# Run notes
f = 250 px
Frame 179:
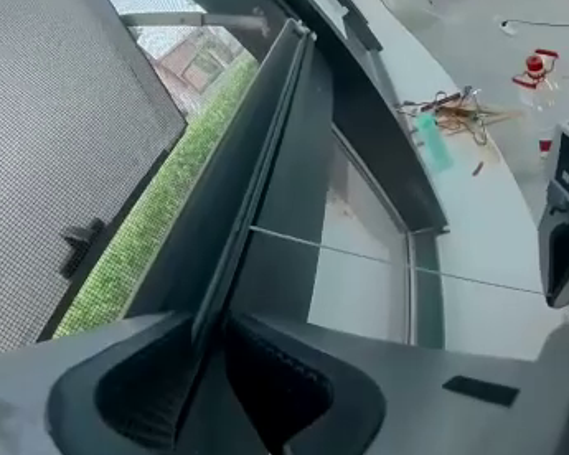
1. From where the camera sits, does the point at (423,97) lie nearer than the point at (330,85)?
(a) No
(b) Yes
a
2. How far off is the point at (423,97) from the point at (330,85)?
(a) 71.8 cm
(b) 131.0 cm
b
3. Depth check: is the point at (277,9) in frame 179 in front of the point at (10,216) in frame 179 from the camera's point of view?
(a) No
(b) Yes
a
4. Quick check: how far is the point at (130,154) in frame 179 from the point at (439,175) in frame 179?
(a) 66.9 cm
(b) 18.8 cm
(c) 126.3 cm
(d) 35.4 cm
c
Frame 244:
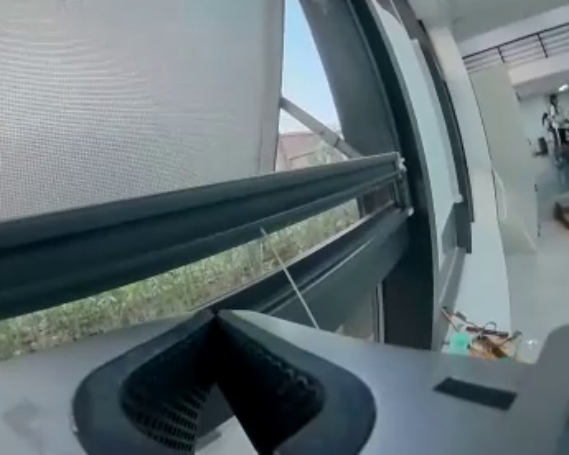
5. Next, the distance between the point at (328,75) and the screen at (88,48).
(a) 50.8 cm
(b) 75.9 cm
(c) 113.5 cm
a
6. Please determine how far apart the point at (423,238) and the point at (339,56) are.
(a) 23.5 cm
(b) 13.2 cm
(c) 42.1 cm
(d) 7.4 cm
c
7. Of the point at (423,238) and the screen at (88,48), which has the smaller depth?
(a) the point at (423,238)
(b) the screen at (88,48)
b
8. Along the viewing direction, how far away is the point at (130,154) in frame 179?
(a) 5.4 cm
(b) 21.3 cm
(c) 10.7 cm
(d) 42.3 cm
d
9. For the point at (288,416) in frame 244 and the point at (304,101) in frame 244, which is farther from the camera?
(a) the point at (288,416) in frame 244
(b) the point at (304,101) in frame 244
b
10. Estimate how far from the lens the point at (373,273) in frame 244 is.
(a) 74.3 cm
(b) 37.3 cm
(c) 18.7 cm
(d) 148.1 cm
b
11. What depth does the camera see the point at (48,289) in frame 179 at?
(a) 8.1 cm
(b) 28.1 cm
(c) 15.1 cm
b
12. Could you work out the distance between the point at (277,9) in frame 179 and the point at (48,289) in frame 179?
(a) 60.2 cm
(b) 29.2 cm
a
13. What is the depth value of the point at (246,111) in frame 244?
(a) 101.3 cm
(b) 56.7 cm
b
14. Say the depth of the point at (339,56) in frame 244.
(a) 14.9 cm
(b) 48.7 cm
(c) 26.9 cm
b
